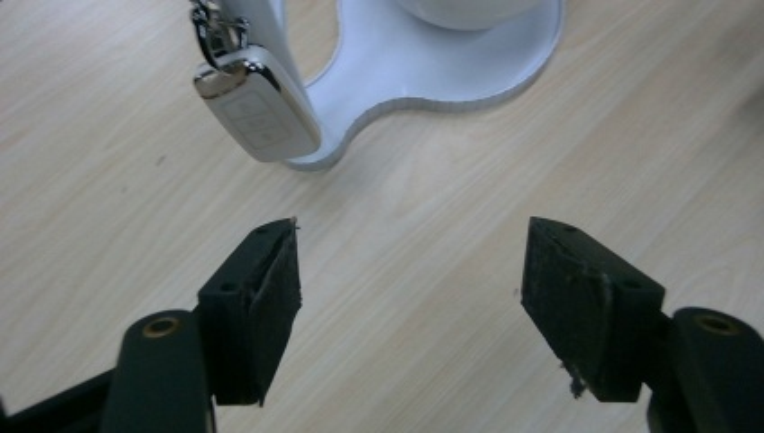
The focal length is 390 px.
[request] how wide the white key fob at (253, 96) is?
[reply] roughly 4.0 cm
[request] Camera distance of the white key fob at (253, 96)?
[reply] roughly 17.6 cm
